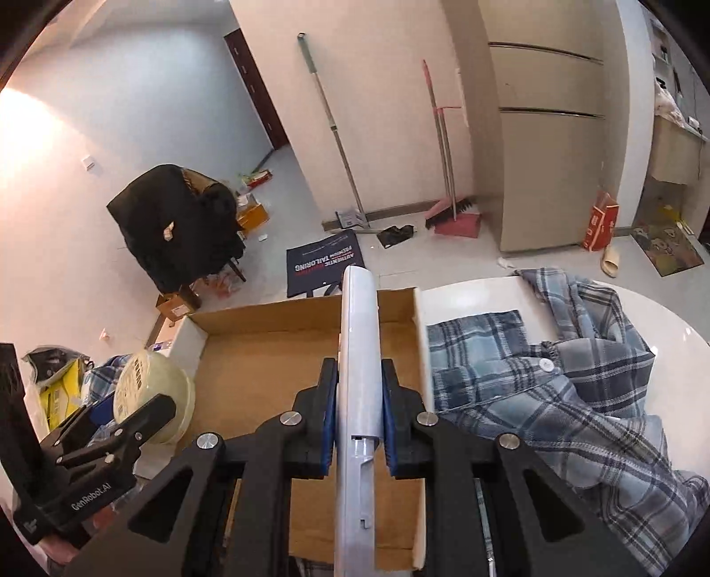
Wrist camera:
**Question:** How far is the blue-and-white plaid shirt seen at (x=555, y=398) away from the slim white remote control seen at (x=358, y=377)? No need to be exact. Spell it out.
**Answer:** Five inches

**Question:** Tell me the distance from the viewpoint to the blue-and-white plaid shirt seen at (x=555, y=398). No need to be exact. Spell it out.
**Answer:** Five inches

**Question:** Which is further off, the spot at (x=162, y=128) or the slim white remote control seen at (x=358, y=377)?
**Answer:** The spot at (x=162, y=128)

